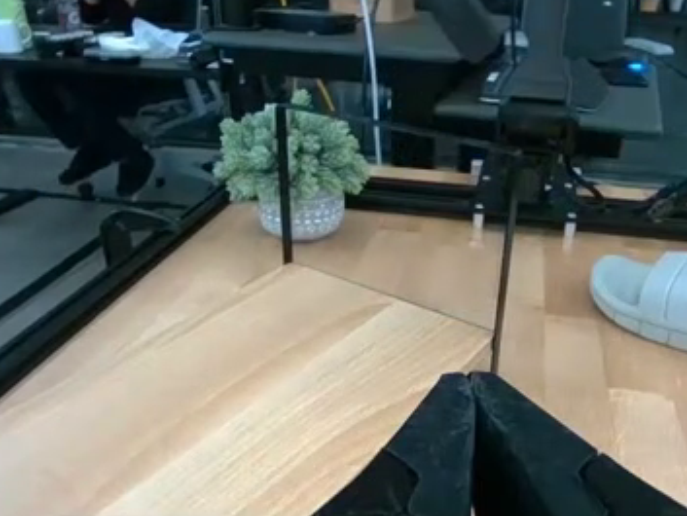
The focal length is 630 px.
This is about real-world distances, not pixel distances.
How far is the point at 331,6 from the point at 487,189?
0.615m

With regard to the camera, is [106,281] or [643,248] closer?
[106,281]

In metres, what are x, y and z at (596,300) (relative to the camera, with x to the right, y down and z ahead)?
(0.228, 0.038, 0.545)

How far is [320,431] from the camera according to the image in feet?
1.189

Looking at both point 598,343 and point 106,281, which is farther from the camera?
point 106,281

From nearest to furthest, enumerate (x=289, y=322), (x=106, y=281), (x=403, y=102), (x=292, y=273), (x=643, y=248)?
1. (x=289, y=322)
2. (x=292, y=273)
3. (x=106, y=281)
4. (x=643, y=248)
5. (x=403, y=102)

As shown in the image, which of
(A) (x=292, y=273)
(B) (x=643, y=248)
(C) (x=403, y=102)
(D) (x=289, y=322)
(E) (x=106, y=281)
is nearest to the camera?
(D) (x=289, y=322)

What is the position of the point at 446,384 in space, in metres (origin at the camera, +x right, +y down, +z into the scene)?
(0.016, 0.020, 0.097)

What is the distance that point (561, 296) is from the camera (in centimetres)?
58.1

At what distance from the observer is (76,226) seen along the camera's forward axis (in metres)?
2.837

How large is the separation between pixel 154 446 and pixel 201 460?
0.031 metres

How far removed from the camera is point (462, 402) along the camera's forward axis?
8.7cm

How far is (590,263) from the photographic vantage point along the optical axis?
64.5 cm

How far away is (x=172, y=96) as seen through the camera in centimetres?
237.5

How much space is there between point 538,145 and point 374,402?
0.439 m

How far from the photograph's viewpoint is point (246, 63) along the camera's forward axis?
1138 millimetres

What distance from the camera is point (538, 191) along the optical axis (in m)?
0.732

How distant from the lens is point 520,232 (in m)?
0.721

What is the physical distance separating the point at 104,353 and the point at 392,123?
667 mm

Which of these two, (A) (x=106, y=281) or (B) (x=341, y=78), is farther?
(B) (x=341, y=78)

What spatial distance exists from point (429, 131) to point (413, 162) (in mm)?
79

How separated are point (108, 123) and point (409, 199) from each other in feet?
6.664

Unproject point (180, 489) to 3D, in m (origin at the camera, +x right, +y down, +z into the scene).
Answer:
(-0.083, 0.119, 0.325)
